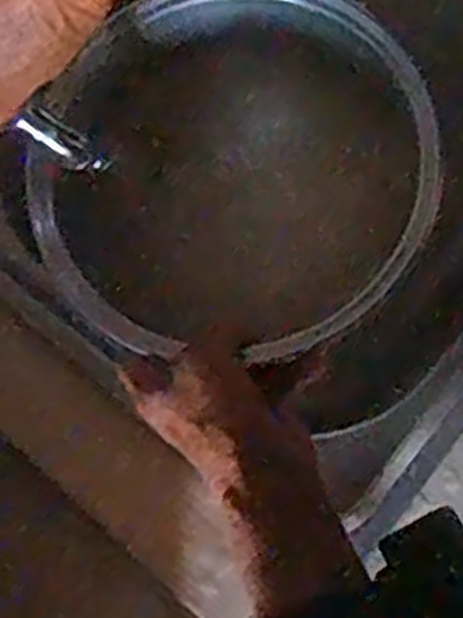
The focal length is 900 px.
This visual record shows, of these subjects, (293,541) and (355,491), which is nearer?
(293,541)

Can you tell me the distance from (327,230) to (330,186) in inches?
1.01

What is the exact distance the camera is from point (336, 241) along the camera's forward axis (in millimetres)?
515

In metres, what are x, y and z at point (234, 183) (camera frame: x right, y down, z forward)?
(0.002, -0.072, 0.509)

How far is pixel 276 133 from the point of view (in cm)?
50.4

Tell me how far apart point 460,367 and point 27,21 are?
32.5 cm

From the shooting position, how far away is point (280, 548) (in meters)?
0.379

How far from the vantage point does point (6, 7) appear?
30.4cm

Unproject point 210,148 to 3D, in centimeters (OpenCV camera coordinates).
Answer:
(-1.2, -9.1, 50.4)

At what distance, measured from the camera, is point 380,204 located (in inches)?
20.03

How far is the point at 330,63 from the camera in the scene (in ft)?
1.596

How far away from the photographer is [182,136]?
500 millimetres

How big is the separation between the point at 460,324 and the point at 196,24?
0.756 ft

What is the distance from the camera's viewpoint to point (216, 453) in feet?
1.294

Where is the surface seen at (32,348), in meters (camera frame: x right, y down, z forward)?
(-0.116, 0.022, 0.537)

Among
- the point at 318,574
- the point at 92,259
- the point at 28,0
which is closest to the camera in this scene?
the point at 28,0

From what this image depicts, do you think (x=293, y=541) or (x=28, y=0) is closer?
(x=28, y=0)

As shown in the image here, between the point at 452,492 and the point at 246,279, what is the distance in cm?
16.8

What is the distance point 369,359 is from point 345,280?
0.160 feet

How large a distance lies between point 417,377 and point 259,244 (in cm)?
12.0

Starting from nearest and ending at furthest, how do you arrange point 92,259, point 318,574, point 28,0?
point 28,0 → point 318,574 → point 92,259

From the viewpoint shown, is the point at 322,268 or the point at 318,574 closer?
the point at 318,574

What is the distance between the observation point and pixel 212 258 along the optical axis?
1.672 feet
